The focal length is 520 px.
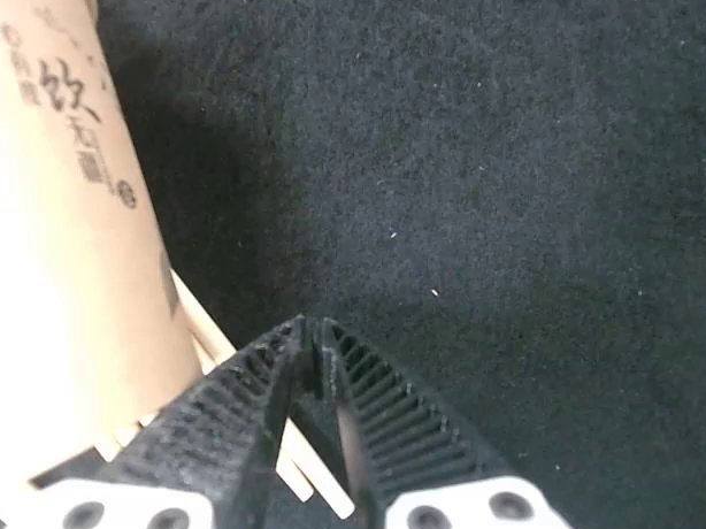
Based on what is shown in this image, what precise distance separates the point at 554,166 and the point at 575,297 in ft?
0.118

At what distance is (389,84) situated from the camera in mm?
141

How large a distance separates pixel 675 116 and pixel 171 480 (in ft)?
0.489

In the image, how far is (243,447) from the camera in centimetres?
9.1

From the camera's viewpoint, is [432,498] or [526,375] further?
[526,375]

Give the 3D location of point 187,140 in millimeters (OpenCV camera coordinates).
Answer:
(-45, -34, 141)

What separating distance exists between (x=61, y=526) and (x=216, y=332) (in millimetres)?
70

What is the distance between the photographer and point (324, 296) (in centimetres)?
13.9

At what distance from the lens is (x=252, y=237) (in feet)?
0.461

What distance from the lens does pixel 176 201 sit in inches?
5.57

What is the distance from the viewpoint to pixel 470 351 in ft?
0.461

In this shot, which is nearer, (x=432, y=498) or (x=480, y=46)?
(x=432, y=498)

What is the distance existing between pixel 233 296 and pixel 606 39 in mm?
123

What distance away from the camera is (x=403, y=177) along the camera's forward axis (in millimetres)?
140

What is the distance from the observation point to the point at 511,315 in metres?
0.144

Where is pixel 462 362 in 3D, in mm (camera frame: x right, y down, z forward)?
(29, 26, 141)

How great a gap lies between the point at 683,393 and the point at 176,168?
153mm

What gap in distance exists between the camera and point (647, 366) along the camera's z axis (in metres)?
0.146

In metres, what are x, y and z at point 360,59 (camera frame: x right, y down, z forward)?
(0.002, -0.056, 0.142)

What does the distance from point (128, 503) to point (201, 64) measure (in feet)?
0.364

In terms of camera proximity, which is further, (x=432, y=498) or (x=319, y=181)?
(x=319, y=181)
